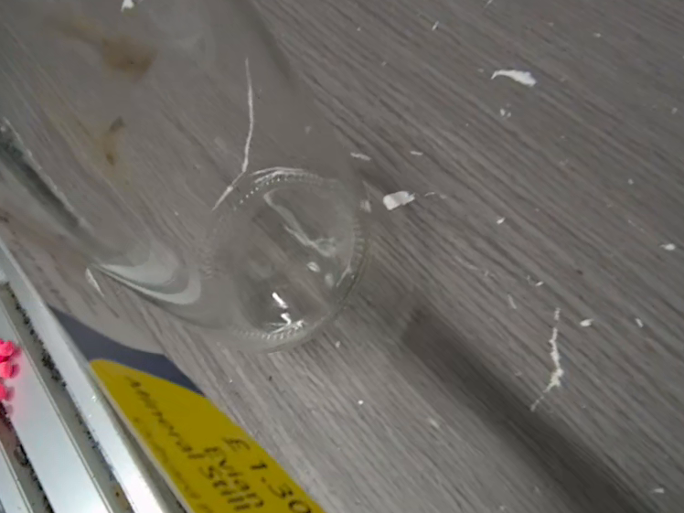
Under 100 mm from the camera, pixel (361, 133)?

no

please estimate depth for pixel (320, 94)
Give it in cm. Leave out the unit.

25.8

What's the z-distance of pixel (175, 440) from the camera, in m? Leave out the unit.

0.101

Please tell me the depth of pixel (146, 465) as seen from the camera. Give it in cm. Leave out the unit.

23.2

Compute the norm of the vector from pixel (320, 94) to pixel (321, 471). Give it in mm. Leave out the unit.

140

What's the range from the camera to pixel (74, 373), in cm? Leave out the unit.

25.5

